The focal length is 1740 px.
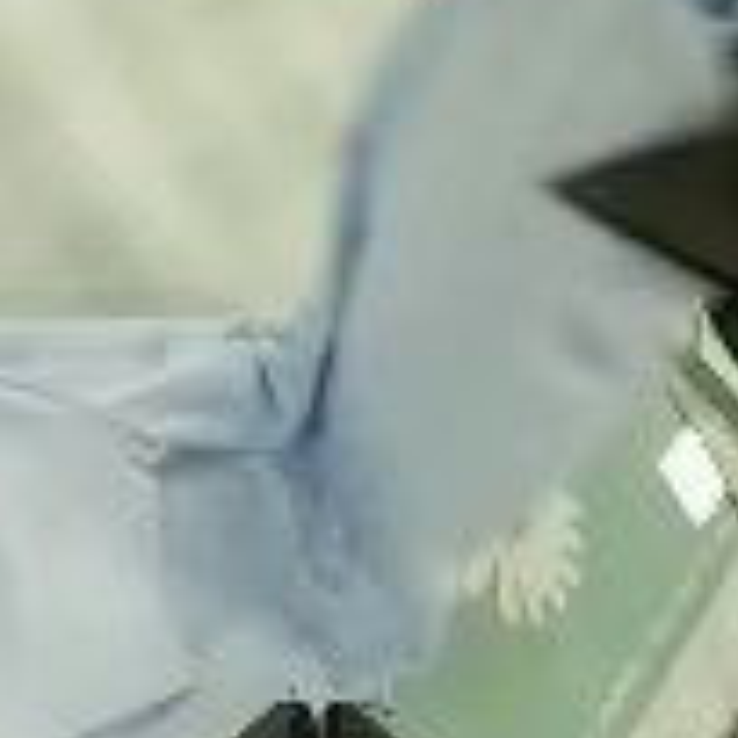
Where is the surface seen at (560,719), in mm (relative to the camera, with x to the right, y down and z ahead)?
(86, 157, 769)

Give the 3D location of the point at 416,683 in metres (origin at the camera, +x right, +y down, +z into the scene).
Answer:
(0.019, 0.129, 0.707)

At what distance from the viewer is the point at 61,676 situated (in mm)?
575

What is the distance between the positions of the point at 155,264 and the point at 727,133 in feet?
0.960

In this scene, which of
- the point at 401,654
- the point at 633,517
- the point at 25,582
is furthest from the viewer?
the point at 633,517

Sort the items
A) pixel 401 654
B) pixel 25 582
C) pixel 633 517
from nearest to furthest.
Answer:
pixel 25 582
pixel 401 654
pixel 633 517

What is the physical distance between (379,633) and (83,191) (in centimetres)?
21.1

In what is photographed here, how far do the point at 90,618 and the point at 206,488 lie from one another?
0.268ft

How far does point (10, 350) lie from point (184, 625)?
0.116 m

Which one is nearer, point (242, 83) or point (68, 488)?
point (68, 488)

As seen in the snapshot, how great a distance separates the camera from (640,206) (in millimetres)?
446

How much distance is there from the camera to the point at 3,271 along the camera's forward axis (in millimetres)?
617

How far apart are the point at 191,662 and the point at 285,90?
10.84 inches

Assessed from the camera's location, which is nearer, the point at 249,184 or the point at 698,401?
the point at 249,184

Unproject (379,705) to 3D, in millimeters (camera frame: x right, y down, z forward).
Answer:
(4, 134, 686)

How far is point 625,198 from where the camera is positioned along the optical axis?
0.446 metres

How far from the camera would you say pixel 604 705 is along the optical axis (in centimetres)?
79.9

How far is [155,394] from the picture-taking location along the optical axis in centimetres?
65.2

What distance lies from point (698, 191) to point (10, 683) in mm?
273

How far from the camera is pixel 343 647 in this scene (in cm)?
68.2

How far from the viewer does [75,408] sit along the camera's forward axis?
0.618m

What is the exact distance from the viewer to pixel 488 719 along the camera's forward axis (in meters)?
0.732

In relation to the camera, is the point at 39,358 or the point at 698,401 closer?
the point at 39,358
